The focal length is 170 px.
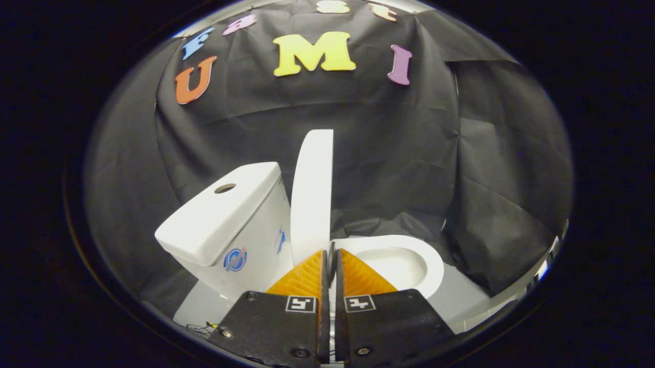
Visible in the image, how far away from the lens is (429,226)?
102.6 centimetres

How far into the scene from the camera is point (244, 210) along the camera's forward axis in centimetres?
23.4

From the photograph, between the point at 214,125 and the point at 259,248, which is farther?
the point at 214,125

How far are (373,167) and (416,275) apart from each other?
2.393 feet

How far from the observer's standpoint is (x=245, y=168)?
433mm

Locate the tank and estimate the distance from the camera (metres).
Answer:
[225, 220], 0.183 metres

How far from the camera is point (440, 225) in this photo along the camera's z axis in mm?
989

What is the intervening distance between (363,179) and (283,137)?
1.811ft

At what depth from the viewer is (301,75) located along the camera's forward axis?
59.9cm

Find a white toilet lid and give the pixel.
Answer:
(312, 194)

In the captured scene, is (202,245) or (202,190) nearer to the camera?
(202,245)

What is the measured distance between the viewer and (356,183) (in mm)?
1023

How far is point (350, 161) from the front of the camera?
0.928 m

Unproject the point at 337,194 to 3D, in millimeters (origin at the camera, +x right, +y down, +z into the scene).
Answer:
(38, 62, 1055)

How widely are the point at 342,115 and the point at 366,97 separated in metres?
0.170

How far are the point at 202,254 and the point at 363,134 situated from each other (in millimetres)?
882

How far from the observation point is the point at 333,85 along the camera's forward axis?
2.151ft

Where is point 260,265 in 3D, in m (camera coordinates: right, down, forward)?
(-0.134, 0.168, 0.252)

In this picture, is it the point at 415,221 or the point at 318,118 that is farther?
the point at 415,221
